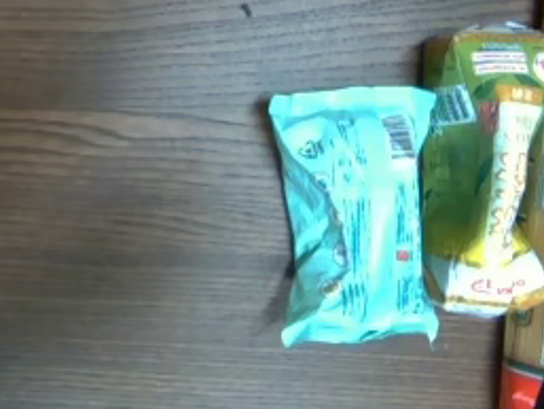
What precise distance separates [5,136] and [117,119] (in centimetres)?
5.8

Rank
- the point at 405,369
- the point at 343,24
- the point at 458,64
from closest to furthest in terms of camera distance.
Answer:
the point at 458,64 < the point at 343,24 < the point at 405,369

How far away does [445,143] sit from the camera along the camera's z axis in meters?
0.348

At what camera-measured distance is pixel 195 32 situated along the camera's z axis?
0.347 m

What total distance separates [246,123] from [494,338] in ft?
0.582

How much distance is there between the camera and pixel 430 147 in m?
0.353

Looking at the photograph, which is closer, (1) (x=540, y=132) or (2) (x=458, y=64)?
(2) (x=458, y=64)

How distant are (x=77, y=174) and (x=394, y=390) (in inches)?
8.11

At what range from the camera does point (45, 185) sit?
34.3cm

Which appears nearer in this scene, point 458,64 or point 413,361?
point 458,64

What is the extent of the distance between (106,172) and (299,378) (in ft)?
0.494

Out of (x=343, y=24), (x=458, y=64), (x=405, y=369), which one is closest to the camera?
(x=458, y=64)

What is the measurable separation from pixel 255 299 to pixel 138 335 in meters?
0.064

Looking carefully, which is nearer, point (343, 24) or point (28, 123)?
point (28, 123)

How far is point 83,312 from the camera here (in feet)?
1.166

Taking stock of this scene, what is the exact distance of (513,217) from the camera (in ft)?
1.088

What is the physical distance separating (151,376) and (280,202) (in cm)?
11.5

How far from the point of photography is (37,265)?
348 mm

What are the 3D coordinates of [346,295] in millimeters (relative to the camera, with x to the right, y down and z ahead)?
(34, 43, 343)

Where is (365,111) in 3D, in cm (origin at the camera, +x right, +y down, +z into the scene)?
(4.4, -4.6, 34.6)

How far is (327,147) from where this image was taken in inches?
13.24

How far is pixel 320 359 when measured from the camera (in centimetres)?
38.2

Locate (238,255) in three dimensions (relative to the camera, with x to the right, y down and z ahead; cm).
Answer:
(-1.9, 2.6, 36.6)
